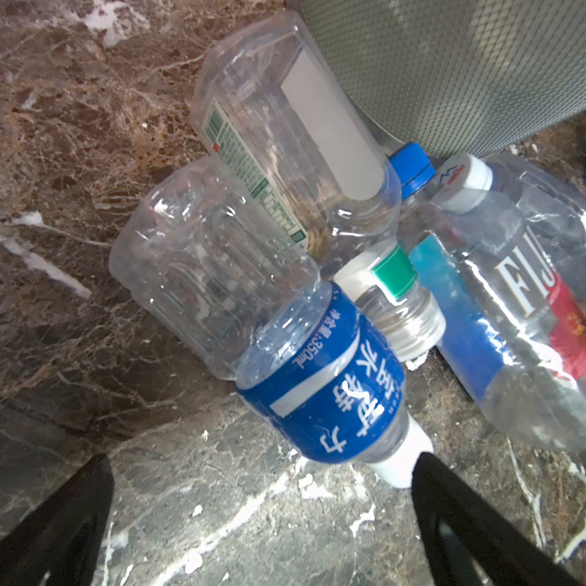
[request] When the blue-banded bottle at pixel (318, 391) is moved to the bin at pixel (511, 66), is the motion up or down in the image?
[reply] Up.
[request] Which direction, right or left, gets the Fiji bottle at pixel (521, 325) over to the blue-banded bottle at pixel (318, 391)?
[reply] Left.
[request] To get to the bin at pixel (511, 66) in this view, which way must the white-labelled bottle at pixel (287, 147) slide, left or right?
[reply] Right.
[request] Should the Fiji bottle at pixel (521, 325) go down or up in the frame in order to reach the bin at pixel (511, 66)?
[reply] Up.
